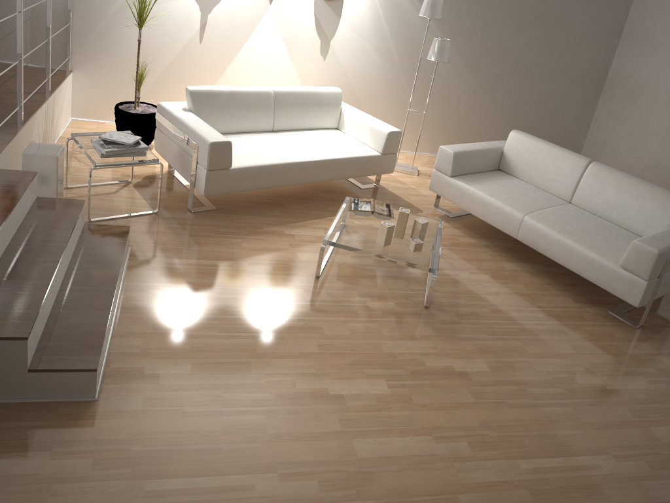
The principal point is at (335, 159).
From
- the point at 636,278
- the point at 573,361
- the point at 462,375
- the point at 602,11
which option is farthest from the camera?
the point at 602,11

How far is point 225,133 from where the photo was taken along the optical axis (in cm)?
445

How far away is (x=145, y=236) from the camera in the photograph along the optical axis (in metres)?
3.58

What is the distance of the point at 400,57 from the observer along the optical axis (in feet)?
18.9

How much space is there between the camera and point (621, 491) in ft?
7.75

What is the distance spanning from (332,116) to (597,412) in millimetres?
3081

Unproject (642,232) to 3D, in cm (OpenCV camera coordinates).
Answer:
(214, 50, 397)

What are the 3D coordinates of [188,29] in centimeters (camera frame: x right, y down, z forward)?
(-134, -118, 523)

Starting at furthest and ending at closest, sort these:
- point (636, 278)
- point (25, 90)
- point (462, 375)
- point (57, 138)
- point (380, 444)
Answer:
point (57, 138) > point (25, 90) > point (636, 278) > point (462, 375) > point (380, 444)

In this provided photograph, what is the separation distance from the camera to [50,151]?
3.34 metres

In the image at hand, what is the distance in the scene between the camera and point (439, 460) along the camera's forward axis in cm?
234

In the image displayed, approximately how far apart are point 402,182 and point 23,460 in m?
3.80

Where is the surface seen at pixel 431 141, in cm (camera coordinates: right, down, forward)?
(104, -20, 619)

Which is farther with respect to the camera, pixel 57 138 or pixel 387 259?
pixel 57 138

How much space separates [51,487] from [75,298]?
0.88 metres

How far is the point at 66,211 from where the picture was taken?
3.09 meters

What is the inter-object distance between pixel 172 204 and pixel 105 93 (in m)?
1.81

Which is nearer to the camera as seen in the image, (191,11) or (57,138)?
(57,138)

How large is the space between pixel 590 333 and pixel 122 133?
320cm

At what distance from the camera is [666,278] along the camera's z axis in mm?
3565

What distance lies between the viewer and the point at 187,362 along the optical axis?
2.61 m

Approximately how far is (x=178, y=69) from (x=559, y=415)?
13.7 ft

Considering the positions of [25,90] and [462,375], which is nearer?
[462,375]
